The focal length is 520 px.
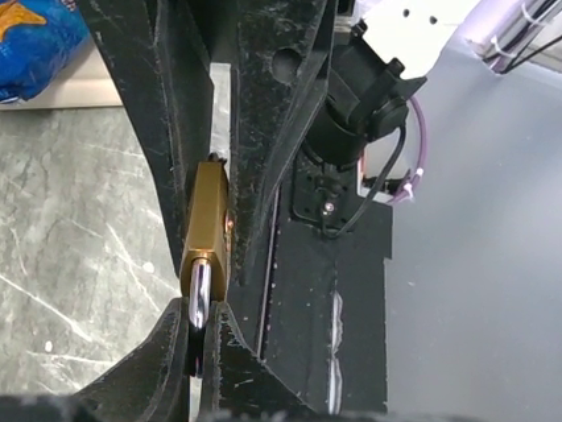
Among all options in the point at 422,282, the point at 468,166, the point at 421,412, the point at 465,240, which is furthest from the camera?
the point at 468,166

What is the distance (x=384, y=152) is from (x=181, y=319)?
1.698 ft

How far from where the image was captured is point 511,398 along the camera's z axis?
50.1 centimetres

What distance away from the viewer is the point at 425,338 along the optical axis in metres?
0.502

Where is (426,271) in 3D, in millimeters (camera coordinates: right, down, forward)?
(148, 63, 545)

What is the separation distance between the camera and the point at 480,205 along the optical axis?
0.625m

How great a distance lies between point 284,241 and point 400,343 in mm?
144

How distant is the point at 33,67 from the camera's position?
414 millimetres

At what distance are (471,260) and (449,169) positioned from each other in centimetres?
11.9

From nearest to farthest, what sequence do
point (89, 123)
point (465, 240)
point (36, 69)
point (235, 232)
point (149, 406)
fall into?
point (149, 406) < point (235, 232) < point (36, 69) < point (89, 123) < point (465, 240)

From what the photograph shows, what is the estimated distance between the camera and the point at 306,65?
0.126 m

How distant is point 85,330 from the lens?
395mm

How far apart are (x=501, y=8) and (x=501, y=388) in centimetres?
51.0

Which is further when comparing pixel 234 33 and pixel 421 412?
pixel 421 412

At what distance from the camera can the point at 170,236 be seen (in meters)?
0.157

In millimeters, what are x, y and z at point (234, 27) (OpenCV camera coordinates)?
(-15, -57, 164)

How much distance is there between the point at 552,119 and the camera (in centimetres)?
76.6

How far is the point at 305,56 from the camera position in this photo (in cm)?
12.1

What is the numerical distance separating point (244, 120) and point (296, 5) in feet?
0.102

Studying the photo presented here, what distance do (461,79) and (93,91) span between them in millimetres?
492

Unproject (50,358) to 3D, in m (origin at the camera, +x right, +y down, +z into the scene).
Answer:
(-0.178, 0.113, 0.375)

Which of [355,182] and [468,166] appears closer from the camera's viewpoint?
[355,182]

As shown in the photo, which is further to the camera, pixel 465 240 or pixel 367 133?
pixel 465 240
